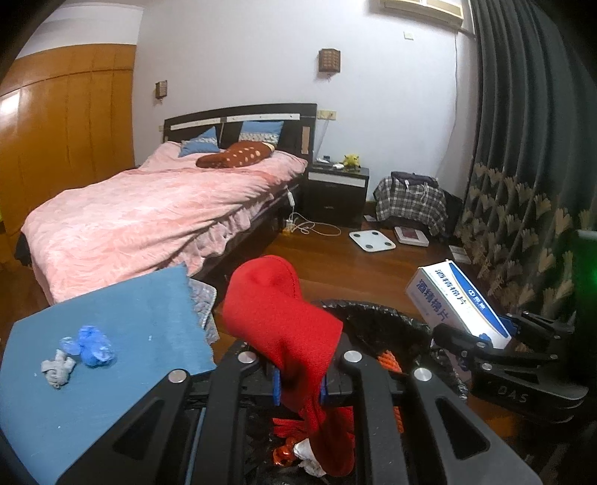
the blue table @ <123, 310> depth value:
0.346 metres.
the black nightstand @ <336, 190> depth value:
1.741 metres.
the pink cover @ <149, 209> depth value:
0.743 metres.
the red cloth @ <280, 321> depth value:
0.086 metres.
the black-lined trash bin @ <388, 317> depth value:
0.358 metres.
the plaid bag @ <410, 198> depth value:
1.684 metres.
